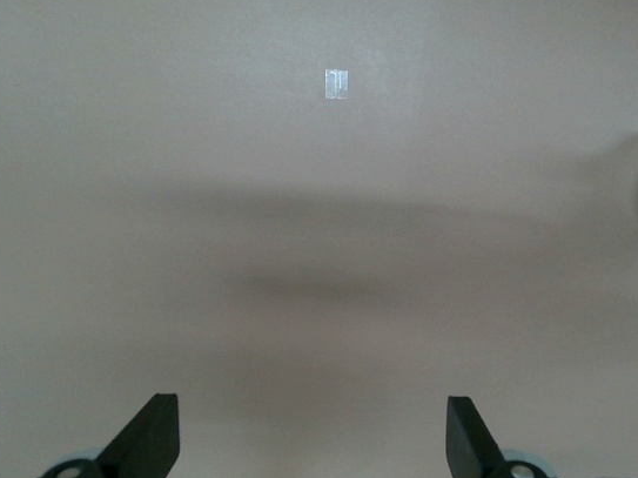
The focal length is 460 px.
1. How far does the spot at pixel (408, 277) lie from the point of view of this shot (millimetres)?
About 545 mm.
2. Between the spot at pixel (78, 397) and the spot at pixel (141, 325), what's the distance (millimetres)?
Roughly 134 mm in a straight line.
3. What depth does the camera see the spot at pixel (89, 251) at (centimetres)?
About 54.4 cm.
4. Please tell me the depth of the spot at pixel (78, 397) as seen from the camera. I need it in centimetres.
Close to 59.4 cm.
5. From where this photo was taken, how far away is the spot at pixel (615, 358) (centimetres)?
Close to 56.8 cm.
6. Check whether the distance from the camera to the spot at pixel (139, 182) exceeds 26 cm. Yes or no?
yes
